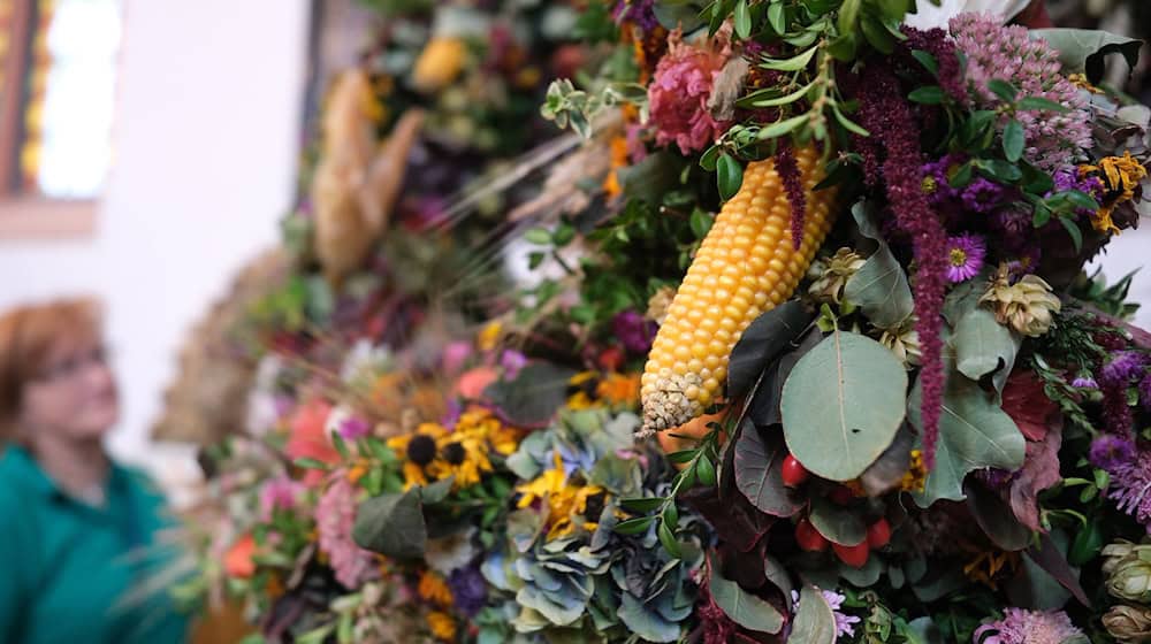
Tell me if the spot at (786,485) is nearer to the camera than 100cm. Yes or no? Yes.
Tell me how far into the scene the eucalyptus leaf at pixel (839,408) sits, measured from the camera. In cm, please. It's roughly 59.8cm from the lens.
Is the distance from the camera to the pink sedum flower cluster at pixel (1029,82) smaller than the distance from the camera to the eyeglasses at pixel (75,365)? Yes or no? Yes.
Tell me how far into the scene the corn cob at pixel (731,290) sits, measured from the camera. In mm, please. Its depth is about 637mm.
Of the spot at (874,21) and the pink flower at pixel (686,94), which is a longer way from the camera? The pink flower at pixel (686,94) lies farther out.
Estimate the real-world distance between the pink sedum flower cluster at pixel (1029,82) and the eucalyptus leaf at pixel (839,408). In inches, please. Roughly 7.9in.
